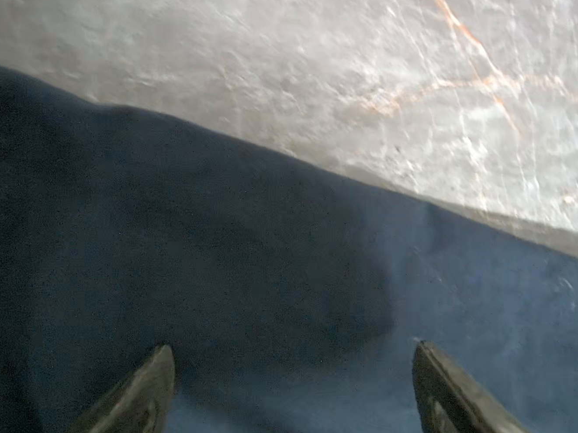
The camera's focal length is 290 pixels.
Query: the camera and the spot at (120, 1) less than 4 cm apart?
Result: no
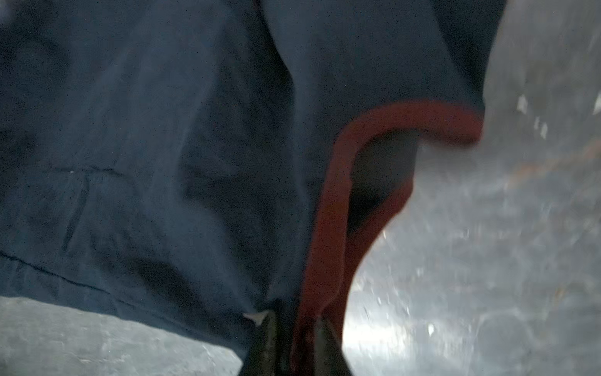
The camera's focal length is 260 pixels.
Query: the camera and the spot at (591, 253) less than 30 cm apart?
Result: yes
